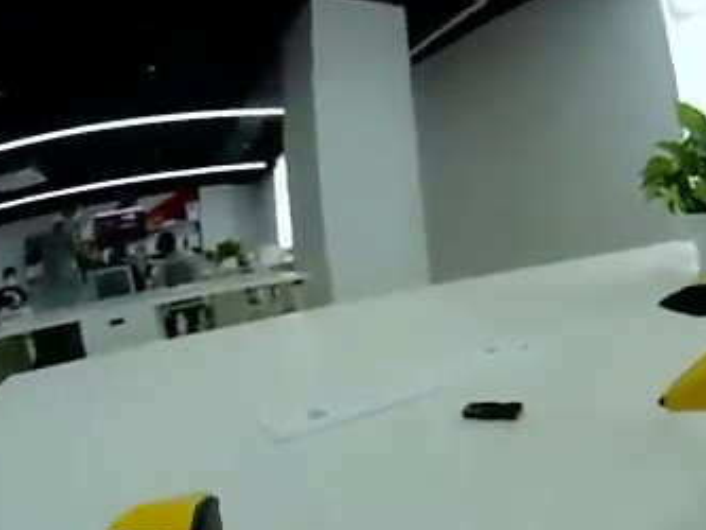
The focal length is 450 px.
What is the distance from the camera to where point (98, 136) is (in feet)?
14.810

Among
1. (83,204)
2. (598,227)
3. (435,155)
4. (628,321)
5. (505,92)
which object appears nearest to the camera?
(628,321)

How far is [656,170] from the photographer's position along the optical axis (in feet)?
2.610

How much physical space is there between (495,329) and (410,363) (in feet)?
0.488

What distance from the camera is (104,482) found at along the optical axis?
0.831 feet

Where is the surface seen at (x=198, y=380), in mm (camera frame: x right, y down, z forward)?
(-183, 127, 486)

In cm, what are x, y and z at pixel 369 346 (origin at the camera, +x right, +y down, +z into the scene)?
(2.0, 10.0, 54.6)

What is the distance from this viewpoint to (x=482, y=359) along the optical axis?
0.426m

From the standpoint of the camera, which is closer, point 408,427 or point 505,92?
point 408,427

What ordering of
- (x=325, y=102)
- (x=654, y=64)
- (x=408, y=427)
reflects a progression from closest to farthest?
(x=408, y=427) → (x=654, y=64) → (x=325, y=102)

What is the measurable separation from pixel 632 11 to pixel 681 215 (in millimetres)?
1963

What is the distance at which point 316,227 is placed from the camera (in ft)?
8.610

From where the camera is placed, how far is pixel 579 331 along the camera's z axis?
1.538 ft

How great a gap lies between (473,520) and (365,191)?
252.9 centimetres

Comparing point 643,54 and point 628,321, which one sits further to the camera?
point 643,54

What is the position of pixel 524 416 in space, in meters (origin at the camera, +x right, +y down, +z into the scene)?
(0.117, 0.106, 0.283)

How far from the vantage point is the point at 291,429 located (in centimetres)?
32.7

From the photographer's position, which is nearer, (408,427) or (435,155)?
(408,427)

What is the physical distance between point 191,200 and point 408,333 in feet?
16.192

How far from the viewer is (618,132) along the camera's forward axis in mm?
2123

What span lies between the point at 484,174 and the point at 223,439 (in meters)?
3.068

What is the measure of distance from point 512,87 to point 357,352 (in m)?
2.809

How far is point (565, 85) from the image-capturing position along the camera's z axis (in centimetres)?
239.1
